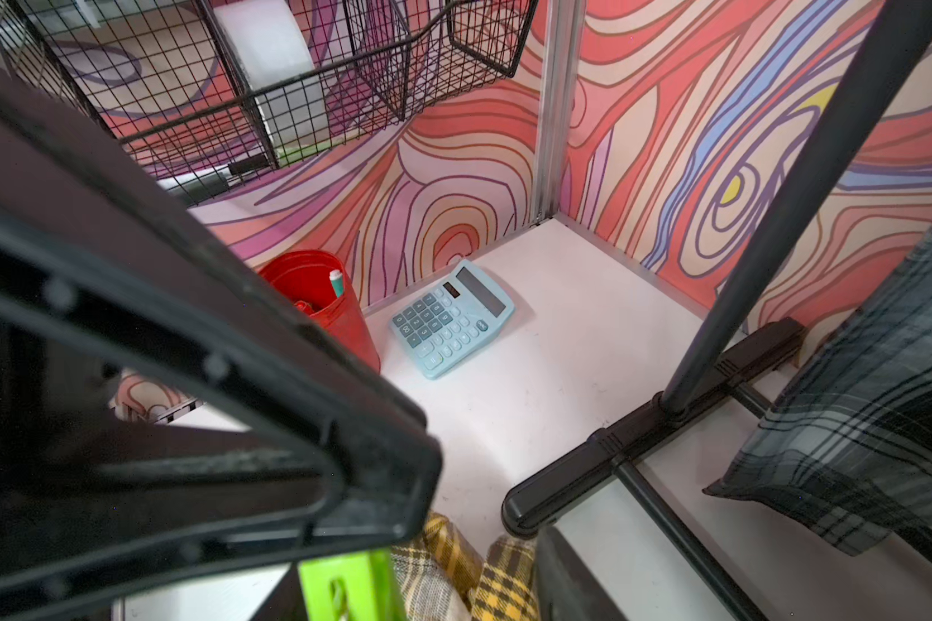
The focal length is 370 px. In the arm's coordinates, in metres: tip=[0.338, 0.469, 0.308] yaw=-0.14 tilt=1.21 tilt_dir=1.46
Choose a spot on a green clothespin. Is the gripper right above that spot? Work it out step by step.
Green clothespin: at (353, 609)
Spot straight below the gripper: (459, 551)
Error right in the picture ≈ -0.016 m
Error up in the picture ≈ -0.016 m
Picture right, in the arm's axes = (cos(yaw), sin(yaw)) = (cos(-0.14), sin(-0.14)) = (0.990, -0.140)
Picture up, in the arm's axes = (-sin(yaw), cos(yaw)) = (0.140, 0.990)
Move = error right × picture right + error up × picture up = -0.016 × (0.990, -0.140) + (-0.016) × (0.140, 0.990) = (-0.018, -0.014) m
Goal = tip + move = (0.338, 0.469) + (-0.018, -0.014) = (0.320, 0.455) m
Length of the move = √((-0.018)² + (-0.014)²) = 0.023 m
Lined up (within 0.02 m)? 0.023 ≥ 0.02, so no
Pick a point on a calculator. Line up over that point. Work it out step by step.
Calculator: at (452, 318)
Spot straight below the gripper: (459, 551)
Error right in the picture ≈ -0.010 m
Error up in the picture ≈ 0.336 m
Picture right, in the arm's axes = (cos(yaw), sin(yaw)) = (cos(-0.14), sin(-0.14)) = (0.990, -0.140)
Picture up, in the arm's axes = (-sin(yaw), cos(yaw)) = (0.140, 0.990)
Move = error right × picture right + error up × picture up = -0.010 × (0.990, -0.140) + 0.336 × (0.140, 0.990) = (0.037, 0.334) m
Goal = tip + move = (0.338, 0.469) + (0.037, 0.334) = (0.375, 0.803) m
Length of the move = √(0.037² + 0.334²) = 0.336 m
Lined up to begin with (within 0.02 m)? 0.336 ≥ 0.02, so no
